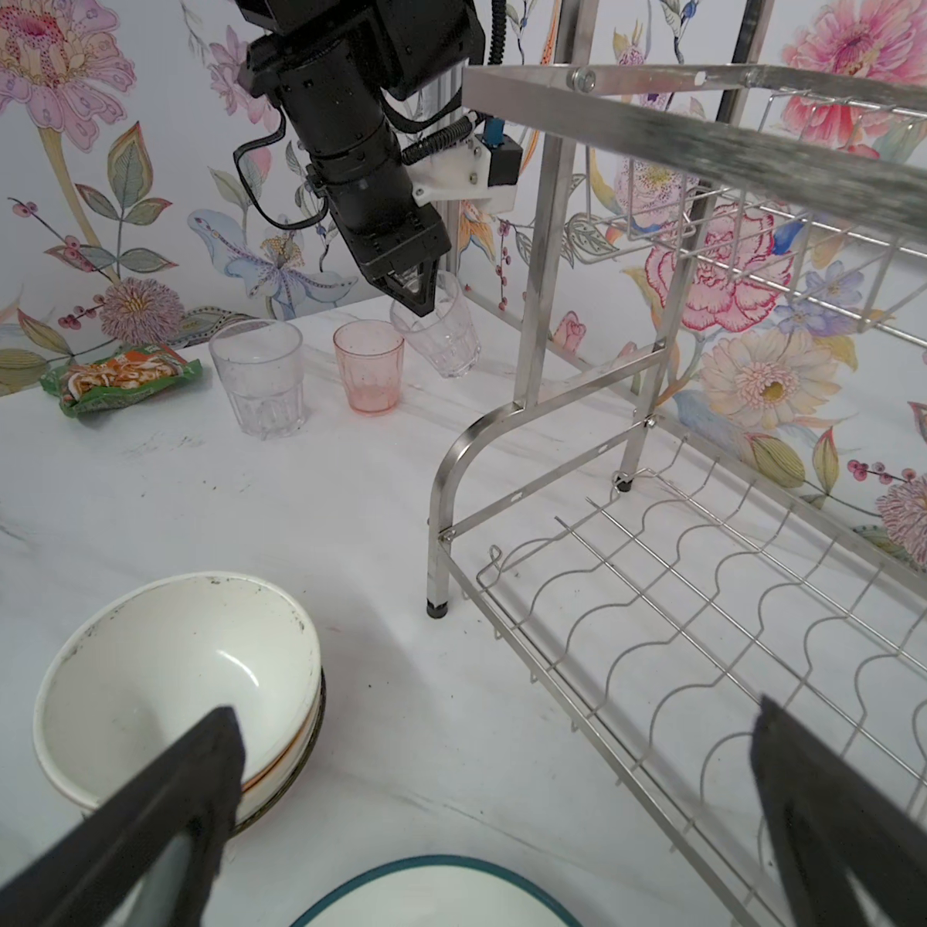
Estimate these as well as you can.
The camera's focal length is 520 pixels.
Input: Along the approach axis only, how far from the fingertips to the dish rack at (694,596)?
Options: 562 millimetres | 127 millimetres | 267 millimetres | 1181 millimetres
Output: 267 millimetres
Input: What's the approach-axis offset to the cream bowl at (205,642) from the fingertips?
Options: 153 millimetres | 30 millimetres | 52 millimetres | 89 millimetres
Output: 153 millimetres
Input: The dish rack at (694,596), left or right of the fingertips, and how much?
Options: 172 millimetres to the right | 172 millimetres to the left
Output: 172 millimetres to the right
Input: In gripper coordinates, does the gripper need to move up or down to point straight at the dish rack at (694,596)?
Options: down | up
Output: down
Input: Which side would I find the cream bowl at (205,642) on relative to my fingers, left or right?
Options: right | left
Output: left
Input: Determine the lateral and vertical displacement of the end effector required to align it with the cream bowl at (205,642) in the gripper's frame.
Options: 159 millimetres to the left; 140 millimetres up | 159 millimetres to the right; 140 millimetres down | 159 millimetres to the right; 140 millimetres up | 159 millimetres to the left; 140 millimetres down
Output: 159 millimetres to the left; 140 millimetres down
